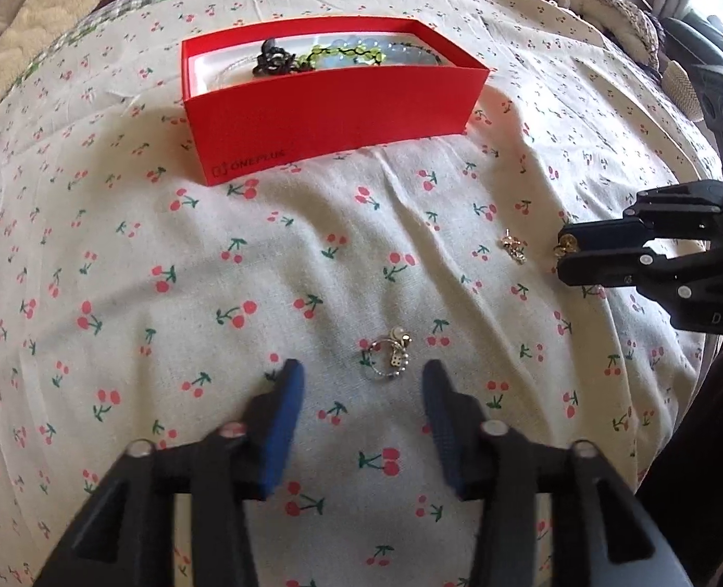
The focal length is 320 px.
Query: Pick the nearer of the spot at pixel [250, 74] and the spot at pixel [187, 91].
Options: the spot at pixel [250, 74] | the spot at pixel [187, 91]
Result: the spot at pixel [187, 91]
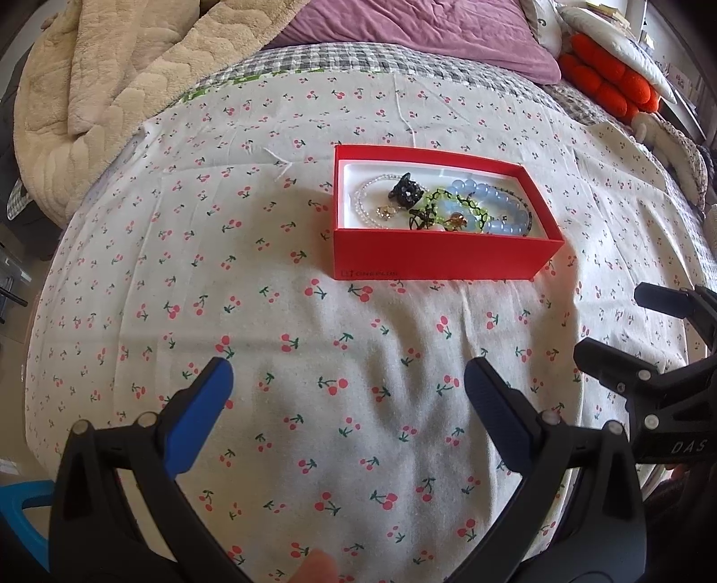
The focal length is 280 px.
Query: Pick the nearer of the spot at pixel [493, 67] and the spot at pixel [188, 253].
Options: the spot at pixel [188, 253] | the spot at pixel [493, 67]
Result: the spot at pixel [188, 253]
